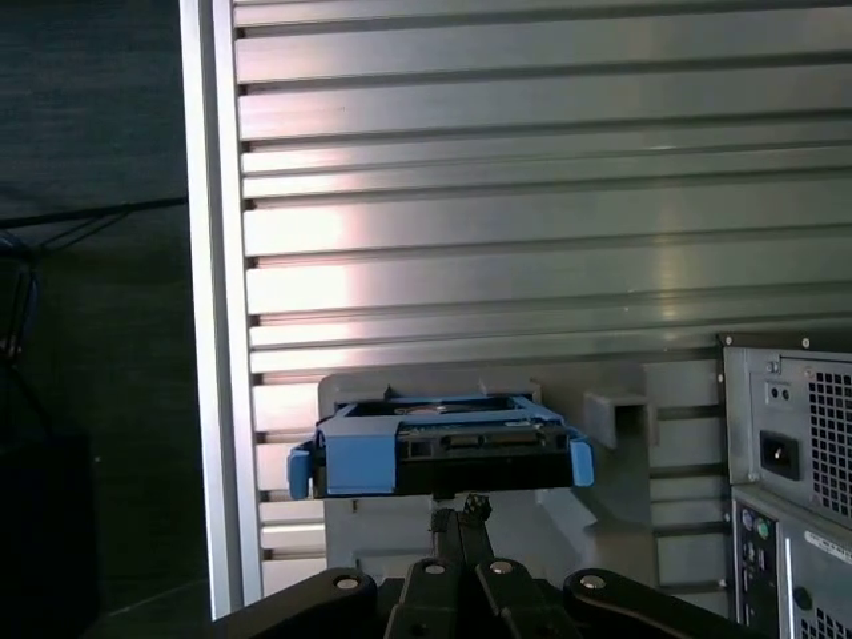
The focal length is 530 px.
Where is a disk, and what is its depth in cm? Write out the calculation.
Position in the image: (439, 454)
Edges: (291, 449), (591, 442)
Span in the image = √((591 − 291)² + (449 − 442)²) = 300 px
Actual span ≈ 11.4 cm
Depth = focal length × actual span / span in the image = 530 × 11.4 / 300 = 20.1 cm
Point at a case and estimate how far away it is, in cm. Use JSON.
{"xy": [799, 466], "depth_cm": 30.0}
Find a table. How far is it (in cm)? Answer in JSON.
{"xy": [533, 200], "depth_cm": 35.8}
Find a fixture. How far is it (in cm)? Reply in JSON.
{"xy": [613, 417], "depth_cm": 31.1}
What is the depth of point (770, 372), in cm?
31.9
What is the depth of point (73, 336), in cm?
117.8
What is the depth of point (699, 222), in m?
0.358
